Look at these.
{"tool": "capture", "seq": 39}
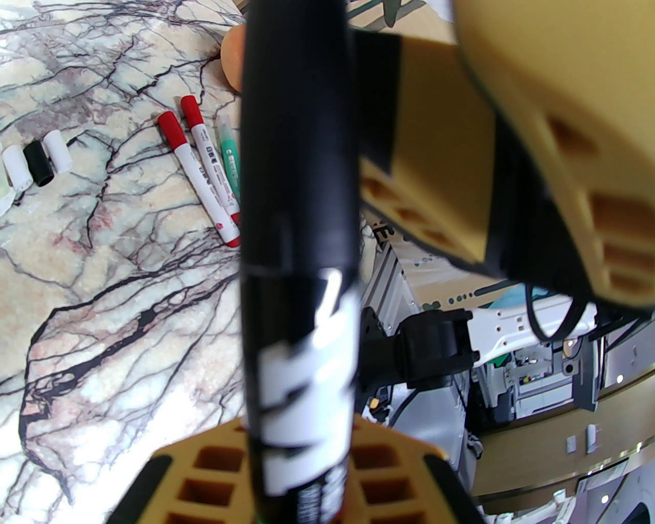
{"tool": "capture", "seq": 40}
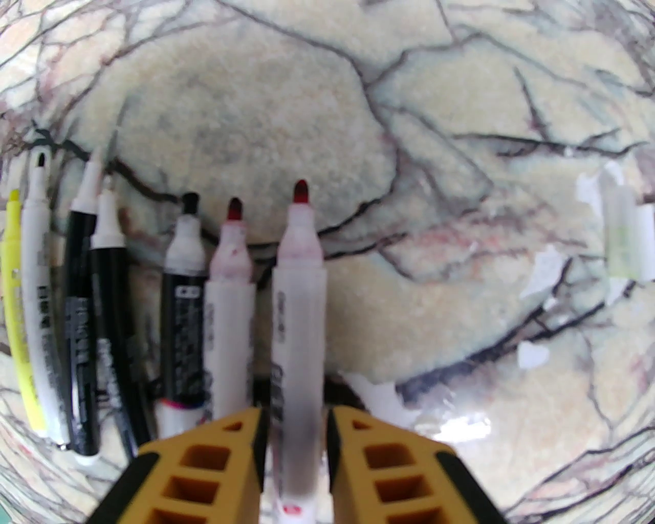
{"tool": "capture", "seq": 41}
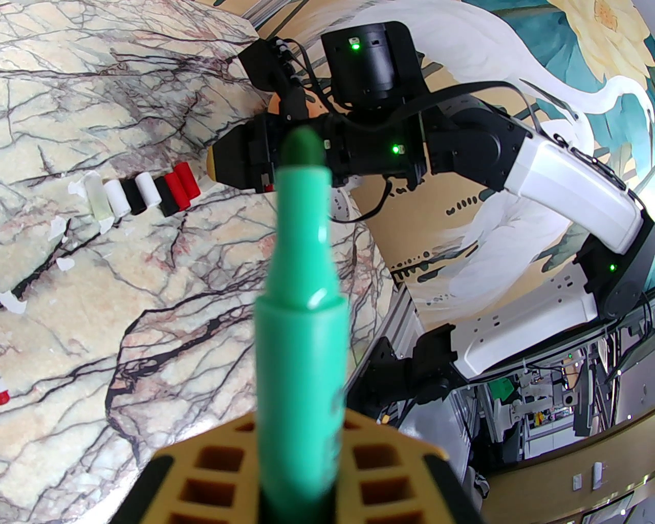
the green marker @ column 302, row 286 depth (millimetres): 46
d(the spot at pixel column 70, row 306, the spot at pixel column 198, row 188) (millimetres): 181
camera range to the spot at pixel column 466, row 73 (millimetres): 546
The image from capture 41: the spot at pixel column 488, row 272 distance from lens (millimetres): 647
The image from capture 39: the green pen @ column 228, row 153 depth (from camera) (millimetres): 344
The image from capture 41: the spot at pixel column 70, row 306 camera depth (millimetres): 203
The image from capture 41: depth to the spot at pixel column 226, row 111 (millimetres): 445
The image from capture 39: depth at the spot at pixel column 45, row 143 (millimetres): 180
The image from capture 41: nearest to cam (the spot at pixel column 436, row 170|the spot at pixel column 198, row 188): spot at pixel column 436, row 170
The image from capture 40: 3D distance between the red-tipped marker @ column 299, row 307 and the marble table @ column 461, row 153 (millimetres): 72
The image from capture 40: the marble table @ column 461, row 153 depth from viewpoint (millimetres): 100
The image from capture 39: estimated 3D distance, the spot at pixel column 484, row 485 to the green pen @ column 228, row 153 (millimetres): 3281
